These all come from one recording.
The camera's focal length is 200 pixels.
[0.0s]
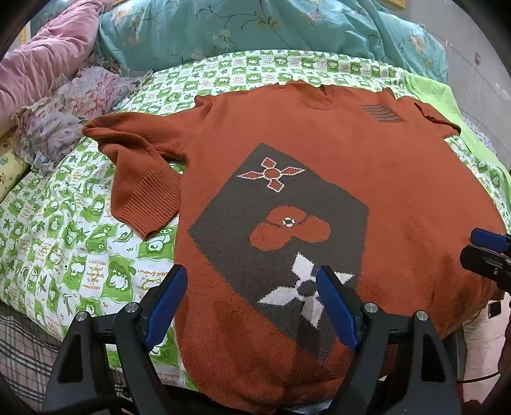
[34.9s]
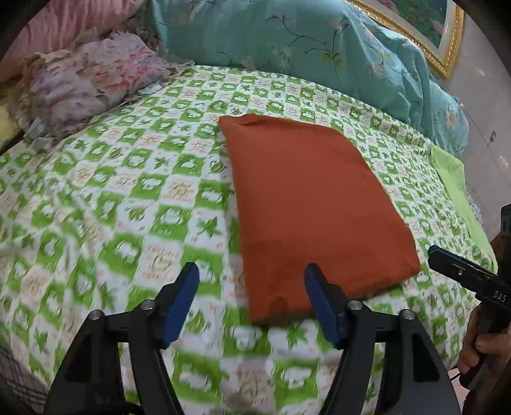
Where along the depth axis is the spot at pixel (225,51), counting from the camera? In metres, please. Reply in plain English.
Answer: Measured from the camera, the spot at pixel (225,51) is 0.392 m away.
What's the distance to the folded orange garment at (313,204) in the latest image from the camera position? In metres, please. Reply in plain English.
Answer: The photo places the folded orange garment at (313,204) in the latest image at a depth of 0.194 m.
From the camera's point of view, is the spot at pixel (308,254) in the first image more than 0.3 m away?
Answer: No
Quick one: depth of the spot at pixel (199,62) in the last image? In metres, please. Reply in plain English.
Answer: The camera is separated from the spot at pixel (199,62) in the last image by 0.414 m.
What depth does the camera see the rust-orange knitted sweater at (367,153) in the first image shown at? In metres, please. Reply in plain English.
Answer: The photo places the rust-orange knitted sweater at (367,153) in the first image shown at a depth of 0.233 m.
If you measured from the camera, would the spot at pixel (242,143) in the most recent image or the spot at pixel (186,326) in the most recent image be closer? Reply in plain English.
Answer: For the spot at pixel (242,143) in the most recent image versus the spot at pixel (186,326) in the most recent image, closer to the camera is the spot at pixel (186,326) in the most recent image.
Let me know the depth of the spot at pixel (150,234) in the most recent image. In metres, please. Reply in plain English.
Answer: The camera depth at the spot at pixel (150,234) in the most recent image is 0.169 m.
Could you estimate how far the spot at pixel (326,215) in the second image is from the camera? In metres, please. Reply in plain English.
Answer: The depth of the spot at pixel (326,215) in the second image is 0.191 m.
